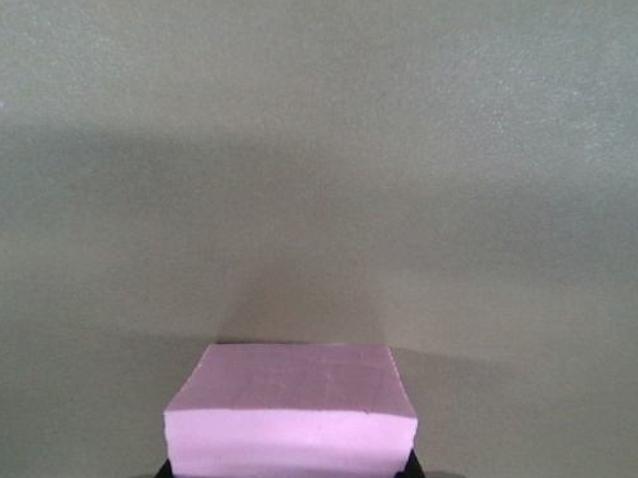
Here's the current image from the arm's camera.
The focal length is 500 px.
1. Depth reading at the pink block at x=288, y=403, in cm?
12.0 cm.
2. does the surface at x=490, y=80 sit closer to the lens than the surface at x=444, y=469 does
Yes.
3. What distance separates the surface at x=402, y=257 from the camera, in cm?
16.7 cm.
